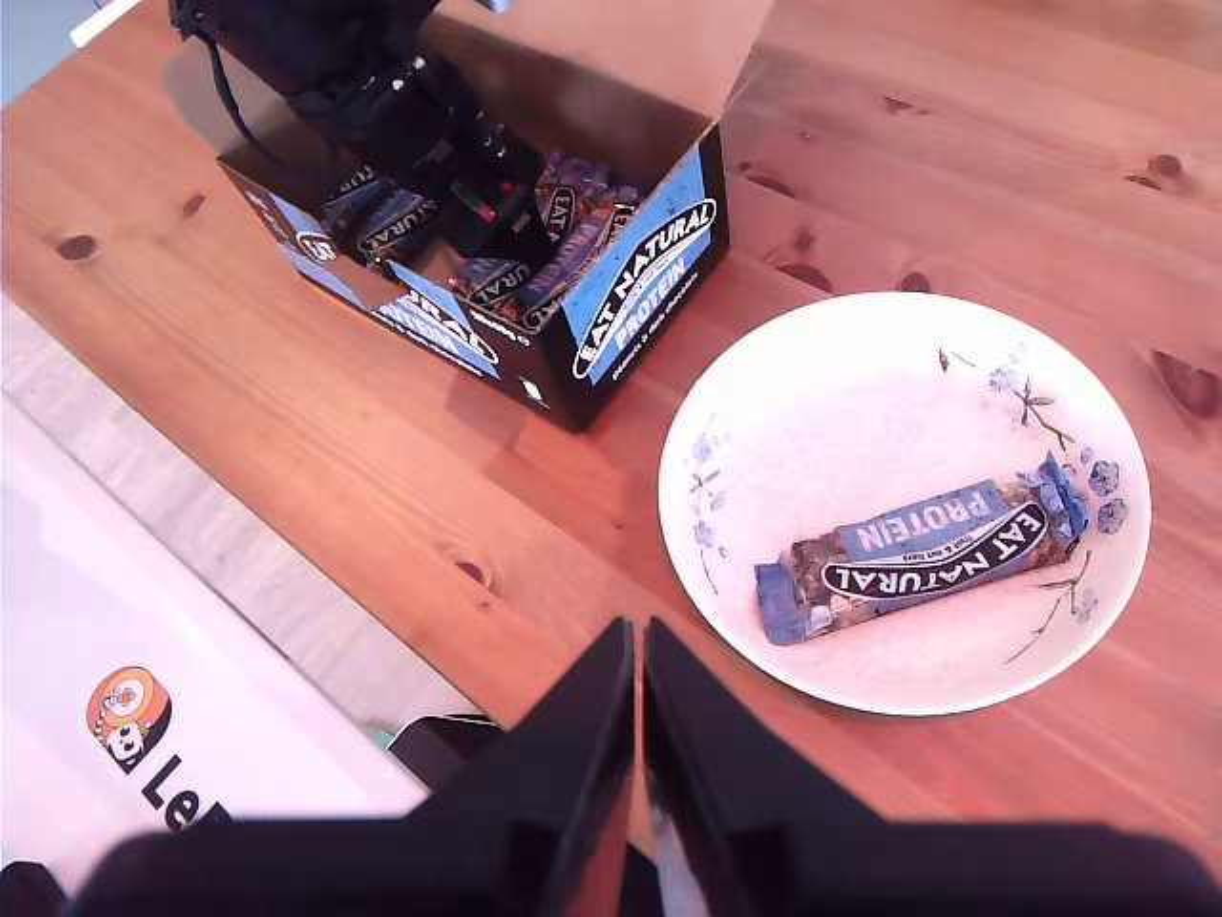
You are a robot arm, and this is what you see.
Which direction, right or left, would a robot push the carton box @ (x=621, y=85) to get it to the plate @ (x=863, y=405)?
right
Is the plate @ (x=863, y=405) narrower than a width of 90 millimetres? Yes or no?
no
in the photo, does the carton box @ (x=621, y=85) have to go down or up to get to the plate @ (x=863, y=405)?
down
